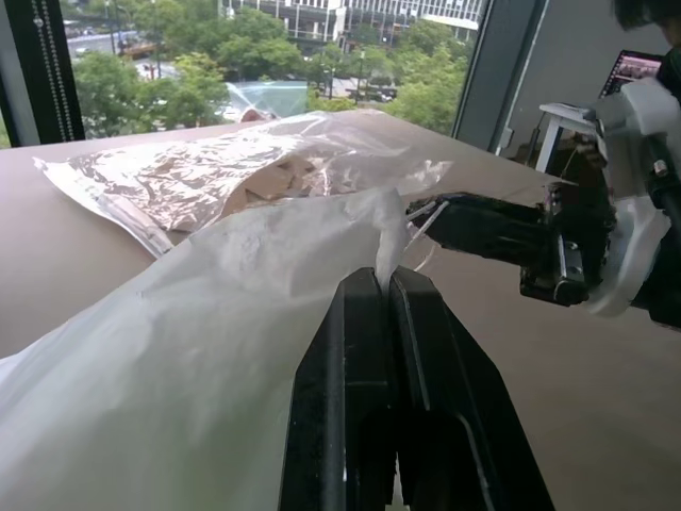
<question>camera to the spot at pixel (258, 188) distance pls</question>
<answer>I'd say 39.2 centimetres.</answer>
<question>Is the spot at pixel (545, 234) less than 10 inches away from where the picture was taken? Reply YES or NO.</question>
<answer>YES</answer>
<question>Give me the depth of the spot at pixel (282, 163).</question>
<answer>44.4 centimetres or so.</answer>
